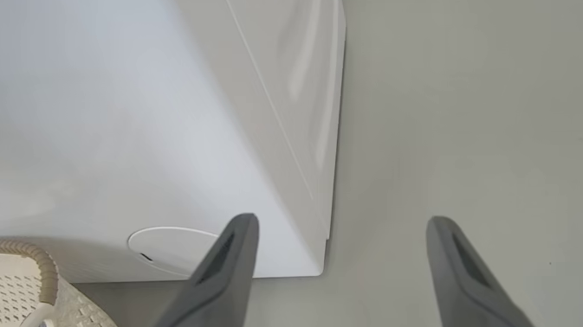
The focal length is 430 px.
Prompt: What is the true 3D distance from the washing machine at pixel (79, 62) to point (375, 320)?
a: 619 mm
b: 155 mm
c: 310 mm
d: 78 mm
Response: c

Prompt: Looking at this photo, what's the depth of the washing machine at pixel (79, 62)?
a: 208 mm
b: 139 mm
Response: a

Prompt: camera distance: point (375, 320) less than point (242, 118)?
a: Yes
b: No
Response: b

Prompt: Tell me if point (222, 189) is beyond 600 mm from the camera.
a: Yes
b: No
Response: b

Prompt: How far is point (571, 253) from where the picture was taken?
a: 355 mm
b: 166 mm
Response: a

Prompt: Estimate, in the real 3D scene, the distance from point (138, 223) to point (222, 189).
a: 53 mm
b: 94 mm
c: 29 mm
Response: b

